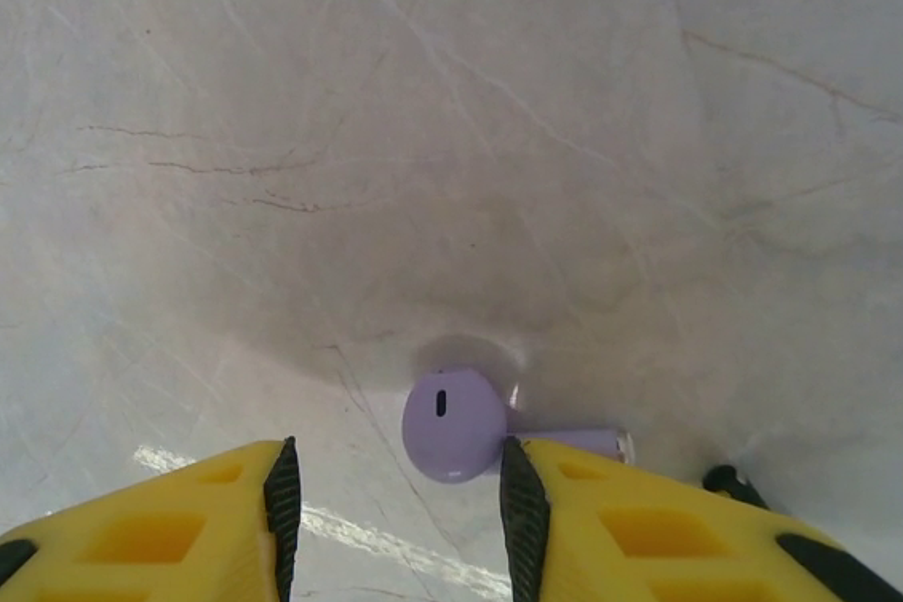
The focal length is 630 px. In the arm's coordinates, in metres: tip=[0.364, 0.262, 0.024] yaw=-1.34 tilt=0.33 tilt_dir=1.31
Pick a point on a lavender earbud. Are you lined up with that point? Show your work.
Lavender earbud: pixel (454, 415)
Where the gripper would land: (409, 448)
Gap right in the image ≈ 0.007 m
Gap up in the image ≈ 0.007 m
Image right, in the arm's axes = (cos(yaw), sin(yaw)) = (cos(-1.34), sin(-1.34)) = (0.229, -0.973)
Image up, in the arm's axes = (-sin(yaw), cos(yaw)) = (0.973, 0.229)
Move = gap right · image right + gap up · image up = 0.007 · (0.229, -0.973) + 0.007 · (0.973, 0.229) = (0.008, -0.005) m
Goal = tip + move = (0.364, 0.262) + (0.008, -0.005) = (0.372, 0.257) m
Length of the move = √(0.008² + (-0.005)²) = 0.009 m
Lined up (within 0.02 m)? 0.009 < 0.02, so yes
